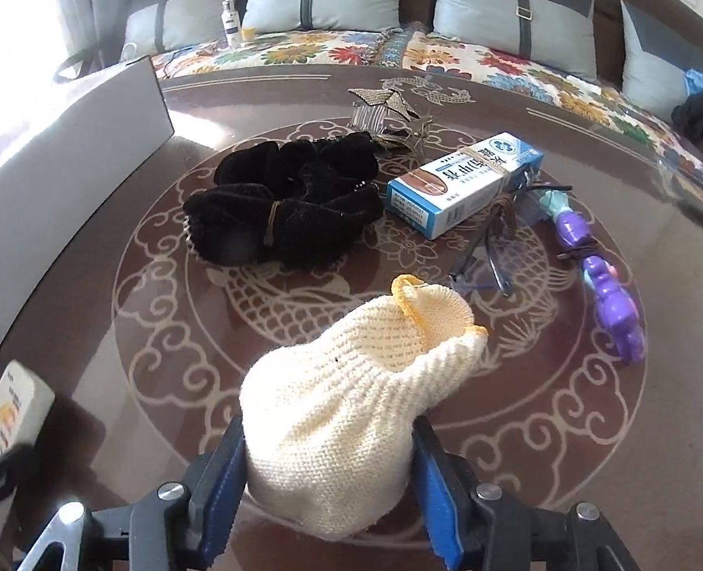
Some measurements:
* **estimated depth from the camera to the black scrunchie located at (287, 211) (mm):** 176
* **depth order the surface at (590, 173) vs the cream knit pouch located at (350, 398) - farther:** surface at (590, 173)
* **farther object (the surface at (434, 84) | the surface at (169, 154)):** surface at (434, 84)
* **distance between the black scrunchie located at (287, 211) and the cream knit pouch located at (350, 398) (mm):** 112
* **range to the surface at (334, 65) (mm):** 447
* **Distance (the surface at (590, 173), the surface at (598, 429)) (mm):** 261
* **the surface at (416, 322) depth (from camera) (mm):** 126
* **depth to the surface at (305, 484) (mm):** 82
